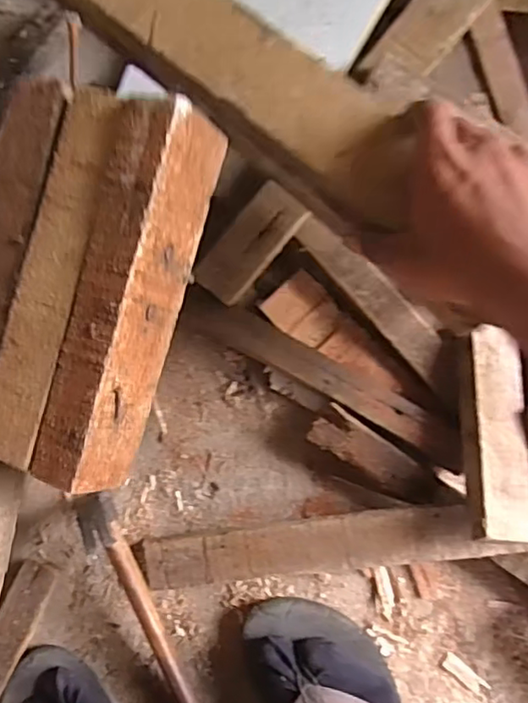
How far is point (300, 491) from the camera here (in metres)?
0.55

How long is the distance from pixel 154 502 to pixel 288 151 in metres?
0.31

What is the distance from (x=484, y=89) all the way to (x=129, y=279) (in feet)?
1.28

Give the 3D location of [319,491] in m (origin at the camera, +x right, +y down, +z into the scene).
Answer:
(0.047, 0.128, 0.548)

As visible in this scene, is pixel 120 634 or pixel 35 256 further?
pixel 120 634

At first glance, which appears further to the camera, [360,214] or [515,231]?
[360,214]

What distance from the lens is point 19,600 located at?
1.589ft

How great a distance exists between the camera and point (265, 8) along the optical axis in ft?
1.83

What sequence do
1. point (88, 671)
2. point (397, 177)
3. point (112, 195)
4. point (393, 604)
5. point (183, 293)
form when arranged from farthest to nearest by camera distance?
1. point (393, 604)
2. point (88, 671)
3. point (397, 177)
4. point (183, 293)
5. point (112, 195)

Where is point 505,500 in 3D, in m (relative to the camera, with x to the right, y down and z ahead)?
(0.178, 0.116, 0.485)

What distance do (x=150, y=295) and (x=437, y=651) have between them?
1.365ft

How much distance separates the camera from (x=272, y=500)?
0.55 meters

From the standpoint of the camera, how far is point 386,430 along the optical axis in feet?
1.74

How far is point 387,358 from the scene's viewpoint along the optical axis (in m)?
0.56

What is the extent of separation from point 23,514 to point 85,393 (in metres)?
0.27

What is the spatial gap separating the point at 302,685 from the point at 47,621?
23.6 centimetres

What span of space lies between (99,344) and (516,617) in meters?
0.45

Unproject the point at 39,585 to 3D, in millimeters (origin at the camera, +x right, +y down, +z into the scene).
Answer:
(-200, 209, 490)

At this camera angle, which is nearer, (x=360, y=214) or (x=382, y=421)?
(x=360, y=214)

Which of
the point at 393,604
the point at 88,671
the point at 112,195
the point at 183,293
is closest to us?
the point at 112,195

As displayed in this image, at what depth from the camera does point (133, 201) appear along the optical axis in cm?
31.6

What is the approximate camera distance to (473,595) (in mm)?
544

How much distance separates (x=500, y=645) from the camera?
540 mm
